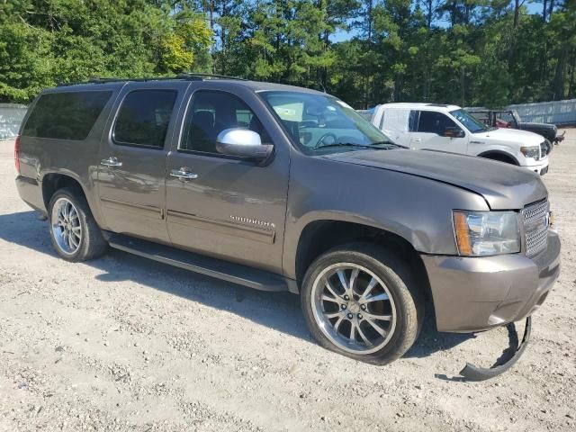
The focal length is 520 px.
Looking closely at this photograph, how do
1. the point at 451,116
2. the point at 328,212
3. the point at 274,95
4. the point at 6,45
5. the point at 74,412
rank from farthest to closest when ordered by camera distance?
the point at 6,45, the point at 451,116, the point at 274,95, the point at 328,212, the point at 74,412

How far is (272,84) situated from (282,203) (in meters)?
1.42

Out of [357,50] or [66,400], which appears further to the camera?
[357,50]

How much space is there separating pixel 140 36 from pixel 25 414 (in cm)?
4120

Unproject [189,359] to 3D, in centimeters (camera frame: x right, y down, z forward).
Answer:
(-68, 99, 357)

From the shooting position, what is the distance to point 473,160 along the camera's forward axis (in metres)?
3.99

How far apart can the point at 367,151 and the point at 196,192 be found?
1.42m

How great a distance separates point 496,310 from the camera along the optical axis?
3188 millimetres

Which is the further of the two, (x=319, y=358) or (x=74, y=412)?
(x=319, y=358)

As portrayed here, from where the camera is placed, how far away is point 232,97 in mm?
4238

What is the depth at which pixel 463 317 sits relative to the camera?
10.5 ft

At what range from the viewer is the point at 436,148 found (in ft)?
39.2

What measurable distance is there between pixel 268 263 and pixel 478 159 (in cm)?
184

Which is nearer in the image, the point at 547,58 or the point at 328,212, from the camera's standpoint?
the point at 328,212

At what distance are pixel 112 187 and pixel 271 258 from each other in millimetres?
1973

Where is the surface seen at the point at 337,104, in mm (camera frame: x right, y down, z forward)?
(464, -1032, 4809)

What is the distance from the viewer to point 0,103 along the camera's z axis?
28.6 meters

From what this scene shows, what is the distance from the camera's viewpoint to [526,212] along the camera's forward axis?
10.8ft

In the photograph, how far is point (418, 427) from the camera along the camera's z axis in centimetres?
285

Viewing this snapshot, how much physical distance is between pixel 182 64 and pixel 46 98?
44008mm

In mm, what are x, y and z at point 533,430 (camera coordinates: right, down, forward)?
(1331, 1165, 2811)

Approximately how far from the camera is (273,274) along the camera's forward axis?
4.05 m

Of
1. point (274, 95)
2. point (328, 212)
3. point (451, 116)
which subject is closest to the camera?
point (328, 212)
